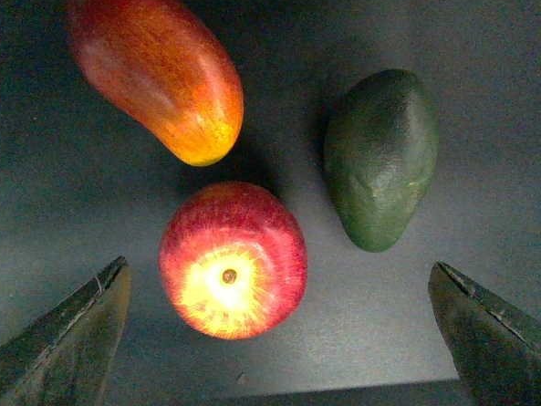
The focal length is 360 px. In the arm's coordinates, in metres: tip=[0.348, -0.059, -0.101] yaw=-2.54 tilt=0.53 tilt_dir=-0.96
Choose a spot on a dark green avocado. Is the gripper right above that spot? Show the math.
Dark green avocado: pixel (381, 160)
Where the gripper would land: (266, 242)
Offset right in the image ≈ 0.054 m
Offset up in the image ≈ 0.038 m
Image right, in the arm's axes = (cos(yaw), sin(yaw)) = (cos(-2.54), sin(-2.54)) = (-0.824, -0.566)
Image up, in the arm's axes = (-sin(yaw), cos(yaw)) = (0.566, -0.824)
Move = offset right · image right + offset up · image up = 0.054 · (-0.824, -0.566) + 0.038 · (0.566, -0.824) = (-0.023, -0.062) m
New position = tip + move = (0.348, -0.059) + (-0.023, -0.062) = (0.325, -0.121) m
Distance to move = √((-0.023)² + (-0.062)²) = 0.066 m
Lined up (within 0.02 m)? 0.066 ≥ 0.02, so no
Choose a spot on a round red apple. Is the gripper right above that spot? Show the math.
Round red apple: pixel (233, 260)
Where the gripper would land: (266, 242)
Offset right in the image ≈ -0.016 m
Offset up in the image ≈ -0.009 m
Image right, in the arm's axes = (cos(yaw), sin(yaw)) = (cos(-2.54), sin(-2.54)) = (-0.824, -0.566)
Image up, in the arm's axes = (-sin(yaw), cos(yaw)) = (0.566, -0.824)
Move = offset right · image right + offset up · image up = -0.016 · (-0.824, -0.566) + (-0.009) · (0.566, -0.824) = (0.008, 0.016) m
New position = tip + move = (0.348, -0.059) + (0.008, 0.016) = (0.356, -0.043) m
Distance to move = √(0.008² + 0.016²) = 0.018 m
Lined up (within 0.02 m)? 0.018 < 0.02, so yes
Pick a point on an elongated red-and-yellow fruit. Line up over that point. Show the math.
Elongated red-and-yellow fruit: pixel (159, 59)
Where the gripper would land: (266, 242)
Offset right in the image ≈ -0.052 m
Offset up in the image ≈ 0.084 m
Image right, in the arm's axes = (cos(yaw), sin(yaw)) = (cos(-2.54), sin(-2.54)) = (-0.824, -0.566)
Image up, in the arm's axes = (-sin(yaw), cos(yaw)) = (0.566, -0.824)
Move = offset right · image right + offset up · image up = -0.052 · (-0.824, -0.566) + 0.084 · (0.566, -0.824) = (0.090, -0.040) m
New position = tip + move = (0.348, -0.059) + (0.090, -0.040) = (0.438, -0.099) m
Distance to move = √(0.090² + (-0.040)²) = 0.098 m
Lined up already (within 0.02 m)? 0.098 ≥ 0.02, so no
